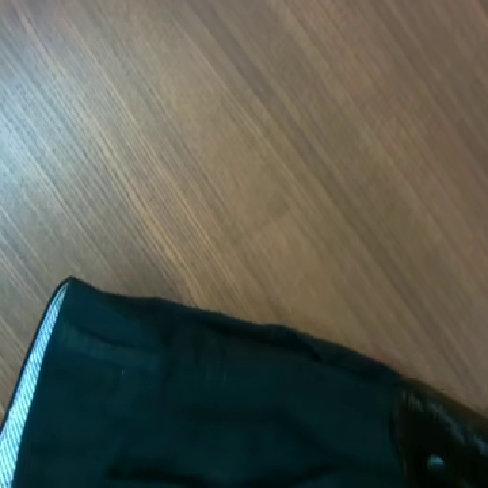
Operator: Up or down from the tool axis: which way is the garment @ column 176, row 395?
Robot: down
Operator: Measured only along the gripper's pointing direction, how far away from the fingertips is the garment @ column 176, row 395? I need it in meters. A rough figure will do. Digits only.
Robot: 0.13
